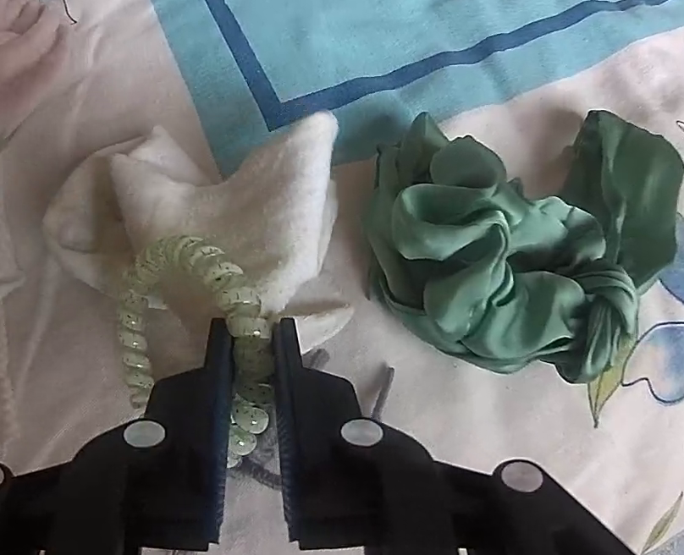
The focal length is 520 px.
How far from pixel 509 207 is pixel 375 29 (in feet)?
0.449

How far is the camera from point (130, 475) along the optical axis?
69mm

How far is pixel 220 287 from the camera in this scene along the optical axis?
12.0 centimetres

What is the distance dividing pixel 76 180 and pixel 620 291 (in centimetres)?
19.2

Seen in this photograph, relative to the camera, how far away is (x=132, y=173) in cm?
15.9

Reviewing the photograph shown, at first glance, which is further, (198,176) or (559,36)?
(559,36)

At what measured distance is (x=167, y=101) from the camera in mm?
208

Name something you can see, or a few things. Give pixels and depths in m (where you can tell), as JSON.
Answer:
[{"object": "crumpled white cloth", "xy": [212, 192]}, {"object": "pale green coil hair tie", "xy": [179, 277]}, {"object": "green scrunchie", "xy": [509, 243]}, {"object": "sock", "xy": [267, 210], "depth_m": 0.140}]

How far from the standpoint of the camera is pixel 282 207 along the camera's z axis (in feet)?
0.454

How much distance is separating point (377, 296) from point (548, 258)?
0.061 m

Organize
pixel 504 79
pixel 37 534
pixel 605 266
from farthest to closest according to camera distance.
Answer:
pixel 504 79
pixel 605 266
pixel 37 534

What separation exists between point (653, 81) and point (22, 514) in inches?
12.59

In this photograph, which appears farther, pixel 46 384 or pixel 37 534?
pixel 46 384

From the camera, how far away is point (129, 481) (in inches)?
2.68

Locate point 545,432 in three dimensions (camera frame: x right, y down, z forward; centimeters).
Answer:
(7.4, 5.7, 17.2)

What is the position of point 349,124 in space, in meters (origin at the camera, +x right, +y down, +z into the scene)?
(0.004, -0.063, 0.211)

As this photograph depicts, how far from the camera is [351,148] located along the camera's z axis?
208 mm

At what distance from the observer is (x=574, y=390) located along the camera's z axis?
17.7cm
